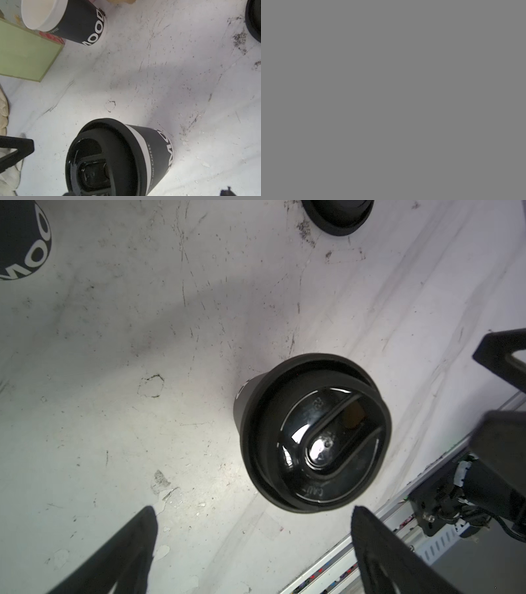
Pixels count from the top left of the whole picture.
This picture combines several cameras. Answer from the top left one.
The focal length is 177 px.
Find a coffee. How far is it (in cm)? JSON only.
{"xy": [115, 165], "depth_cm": 13.5}
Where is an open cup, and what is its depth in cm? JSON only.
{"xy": [60, 10], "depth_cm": 23.6}
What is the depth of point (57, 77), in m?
0.386
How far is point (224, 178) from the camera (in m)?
0.214
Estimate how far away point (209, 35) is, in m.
0.238
